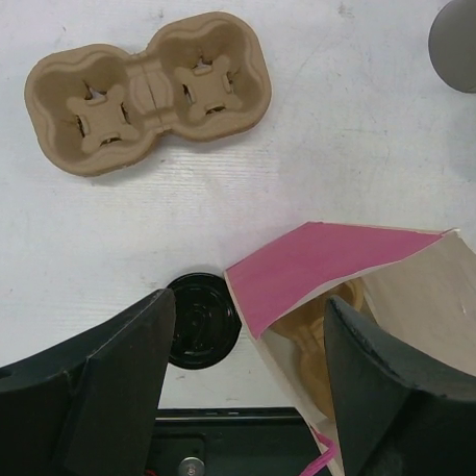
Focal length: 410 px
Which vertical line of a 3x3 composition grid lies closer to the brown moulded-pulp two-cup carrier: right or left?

left

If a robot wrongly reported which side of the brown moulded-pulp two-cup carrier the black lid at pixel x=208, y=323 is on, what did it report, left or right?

left

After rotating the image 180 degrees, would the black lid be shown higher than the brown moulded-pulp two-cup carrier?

yes

